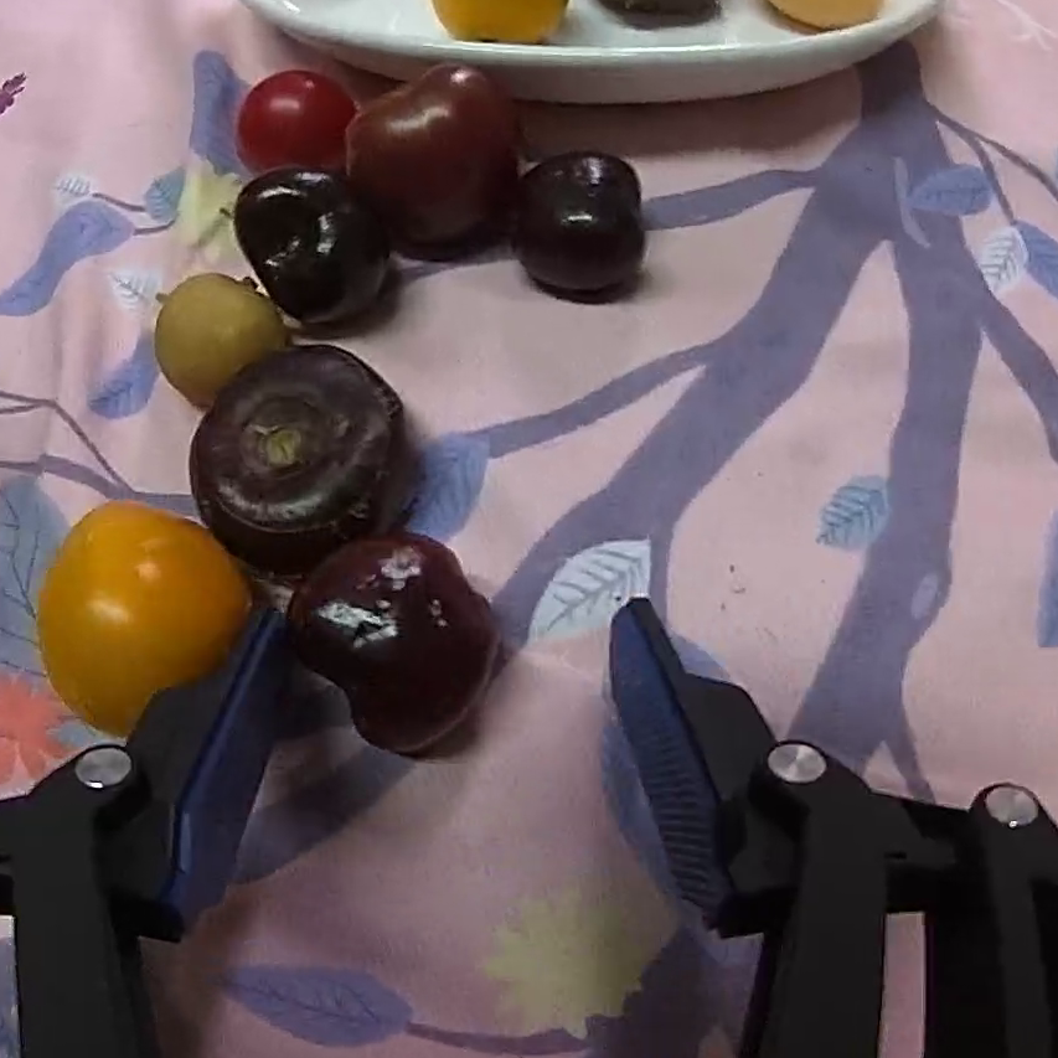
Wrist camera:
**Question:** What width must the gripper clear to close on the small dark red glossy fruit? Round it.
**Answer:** Looks like 3 cm.

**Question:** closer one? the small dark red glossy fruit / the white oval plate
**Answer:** The small dark red glossy fruit is closer.

